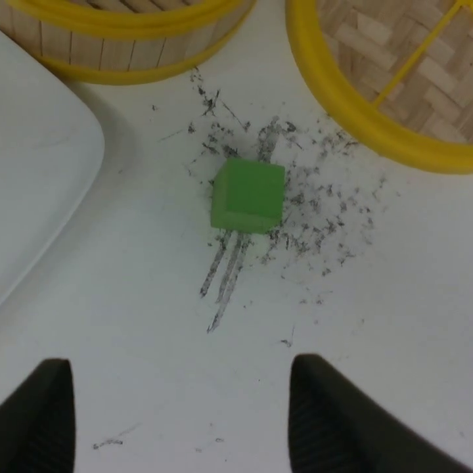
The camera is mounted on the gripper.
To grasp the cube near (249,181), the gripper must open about 0.04 metres.
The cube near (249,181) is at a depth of 0.35 metres.
